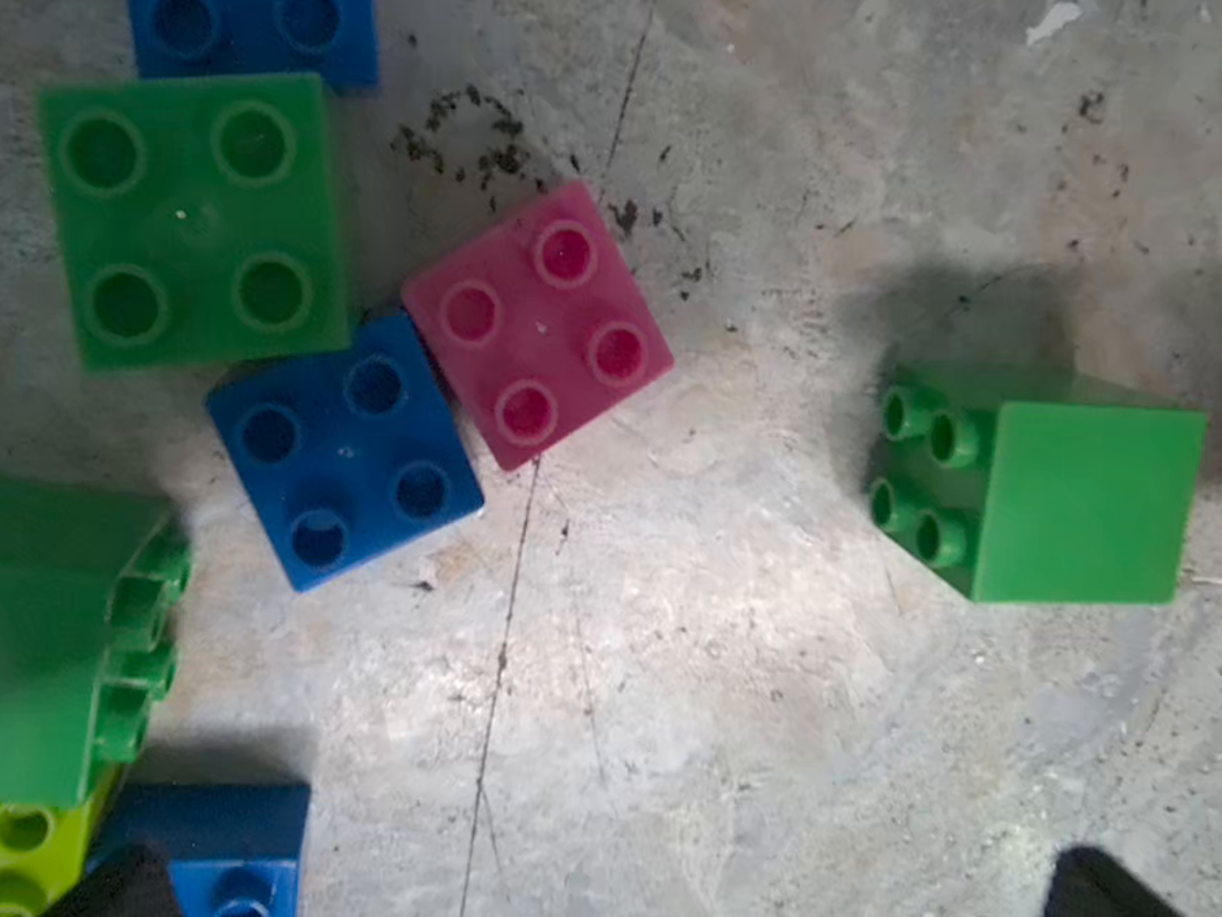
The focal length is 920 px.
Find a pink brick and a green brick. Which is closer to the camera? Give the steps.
Pink brick: at (530, 312), depth ~ 14.1 cm
Green brick: at (194, 171), depth ~ 10.9 cm
Depths: 10.9 < 14.1
Closer: green brick
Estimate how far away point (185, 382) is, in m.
0.151
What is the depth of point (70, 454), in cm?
14.9
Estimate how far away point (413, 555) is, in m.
0.164
